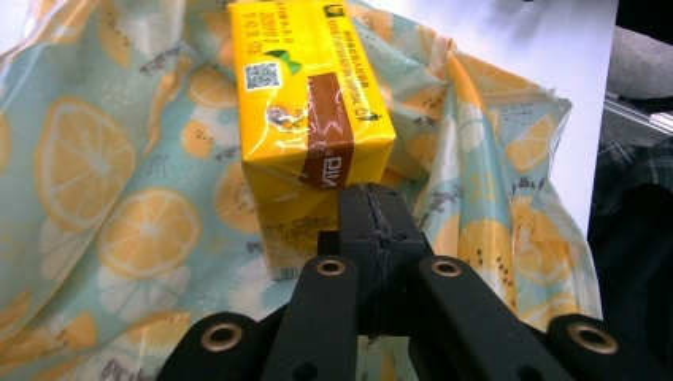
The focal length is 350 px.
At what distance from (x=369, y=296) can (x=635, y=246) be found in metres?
0.288

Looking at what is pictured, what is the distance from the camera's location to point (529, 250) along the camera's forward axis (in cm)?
16.7

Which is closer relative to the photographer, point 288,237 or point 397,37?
point 288,237

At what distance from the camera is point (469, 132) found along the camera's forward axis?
133 millimetres

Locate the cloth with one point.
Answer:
[119, 197]

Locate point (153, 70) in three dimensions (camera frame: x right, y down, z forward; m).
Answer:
(-0.083, -0.055, 0.156)

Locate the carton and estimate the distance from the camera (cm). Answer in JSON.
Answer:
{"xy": [308, 103], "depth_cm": 10.7}

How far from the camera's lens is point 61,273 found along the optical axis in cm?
11.9

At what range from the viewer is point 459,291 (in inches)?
2.52

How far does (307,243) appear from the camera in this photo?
0.143m

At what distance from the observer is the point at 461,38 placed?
0.284 m

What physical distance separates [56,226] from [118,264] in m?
0.066

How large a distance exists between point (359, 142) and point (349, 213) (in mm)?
25

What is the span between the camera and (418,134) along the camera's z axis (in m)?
0.168

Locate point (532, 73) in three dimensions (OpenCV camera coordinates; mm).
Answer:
(155, -93, 272)

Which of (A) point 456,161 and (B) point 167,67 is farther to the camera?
(B) point 167,67

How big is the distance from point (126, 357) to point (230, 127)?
0.131 meters

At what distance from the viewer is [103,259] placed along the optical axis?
16.9 centimetres

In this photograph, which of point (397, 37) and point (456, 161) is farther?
point (397, 37)
